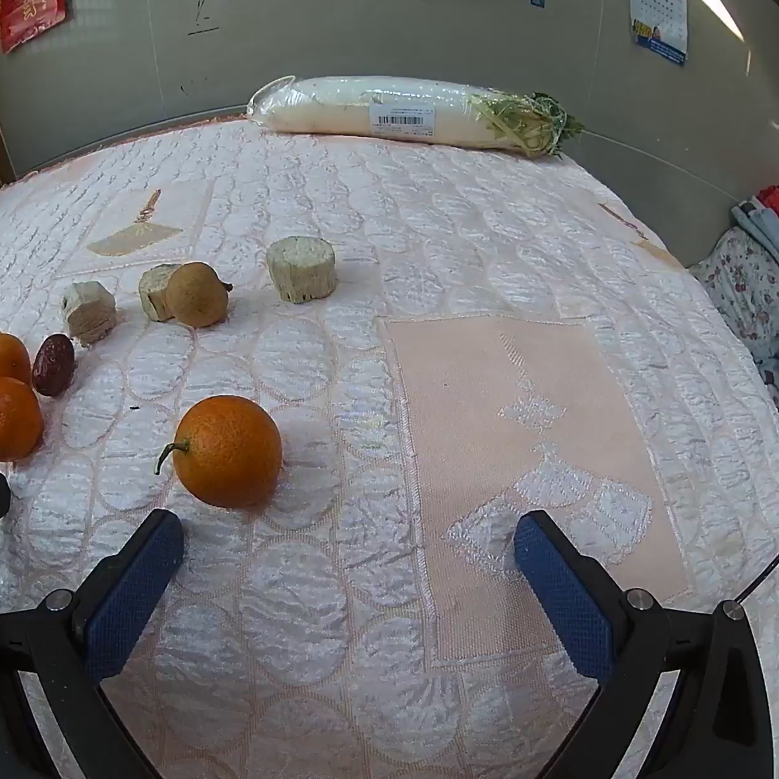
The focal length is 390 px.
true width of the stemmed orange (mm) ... 31
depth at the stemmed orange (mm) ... 96
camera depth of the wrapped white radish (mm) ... 281
